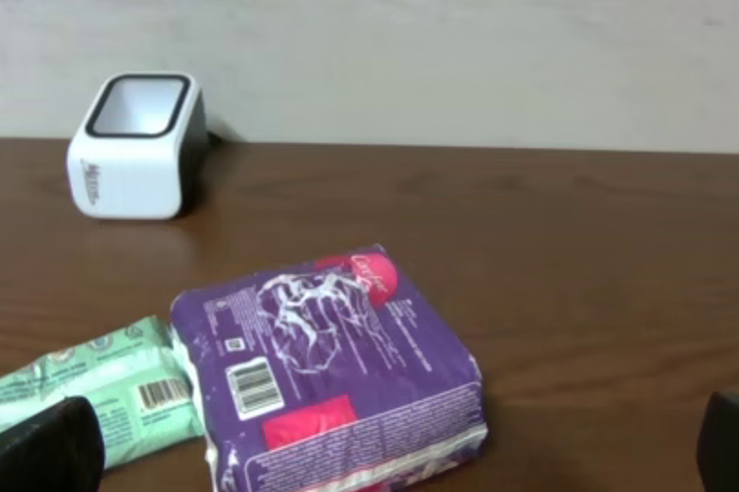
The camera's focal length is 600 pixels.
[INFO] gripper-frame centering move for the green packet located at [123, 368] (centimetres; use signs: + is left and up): 13.0, -10.6
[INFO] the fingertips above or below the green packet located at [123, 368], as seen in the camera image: below
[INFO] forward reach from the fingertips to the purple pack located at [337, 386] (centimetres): 12.0
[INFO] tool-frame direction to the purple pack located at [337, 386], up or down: down
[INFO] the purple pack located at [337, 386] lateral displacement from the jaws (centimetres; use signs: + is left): 2.3
